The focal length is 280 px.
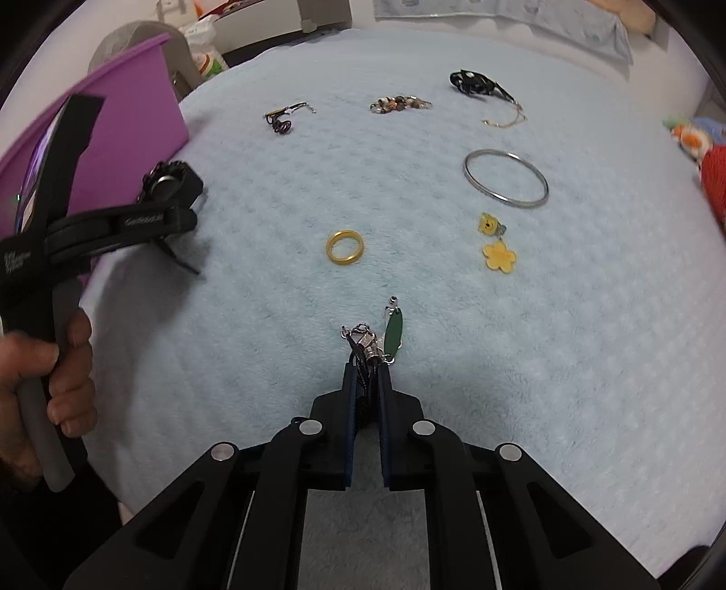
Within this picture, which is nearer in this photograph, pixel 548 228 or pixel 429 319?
pixel 429 319

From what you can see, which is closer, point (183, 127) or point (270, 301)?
point (270, 301)

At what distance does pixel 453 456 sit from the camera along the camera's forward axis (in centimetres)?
6.3

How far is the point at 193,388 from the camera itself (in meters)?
0.126

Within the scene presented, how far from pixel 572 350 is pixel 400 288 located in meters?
0.100

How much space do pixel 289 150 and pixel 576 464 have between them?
0.307 metres

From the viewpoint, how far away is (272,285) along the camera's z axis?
0.492 ft

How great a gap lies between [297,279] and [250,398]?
6.9 centimetres

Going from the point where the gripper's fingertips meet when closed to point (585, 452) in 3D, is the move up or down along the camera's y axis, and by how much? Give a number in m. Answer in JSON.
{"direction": "down", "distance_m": 0.034}

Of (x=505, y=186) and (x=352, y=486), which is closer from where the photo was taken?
(x=352, y=486)

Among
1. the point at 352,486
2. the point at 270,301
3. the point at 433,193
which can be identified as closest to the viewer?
the point at 352,486

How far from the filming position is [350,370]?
0.376ft

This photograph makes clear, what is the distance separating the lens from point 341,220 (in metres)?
0.168

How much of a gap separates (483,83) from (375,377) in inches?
13.99

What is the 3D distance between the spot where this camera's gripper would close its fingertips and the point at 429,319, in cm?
4.4

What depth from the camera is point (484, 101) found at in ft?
0.831

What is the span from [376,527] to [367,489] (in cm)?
1.9

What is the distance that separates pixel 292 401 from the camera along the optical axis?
4.71 inches

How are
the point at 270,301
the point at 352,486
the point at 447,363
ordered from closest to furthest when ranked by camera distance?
the point at 352,486, the point at 447,363, the point at 270,301

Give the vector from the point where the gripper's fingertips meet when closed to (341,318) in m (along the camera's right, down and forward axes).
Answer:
(-0.013, -0.032, 0.007)

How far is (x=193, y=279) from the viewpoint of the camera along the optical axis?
160 mm

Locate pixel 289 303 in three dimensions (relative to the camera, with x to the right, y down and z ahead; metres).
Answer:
(-0.040, -0.003, 0.144)

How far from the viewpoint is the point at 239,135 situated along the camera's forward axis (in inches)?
10.08

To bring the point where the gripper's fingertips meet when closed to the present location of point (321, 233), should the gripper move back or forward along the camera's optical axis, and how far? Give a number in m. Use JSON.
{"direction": "forward", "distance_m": 0.035}

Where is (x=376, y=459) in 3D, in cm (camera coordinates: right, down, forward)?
(0.5, 6.3, 10.5)

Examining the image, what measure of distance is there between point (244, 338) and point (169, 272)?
3.71 inches

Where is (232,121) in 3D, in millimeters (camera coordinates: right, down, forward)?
(-182, -258, 287)
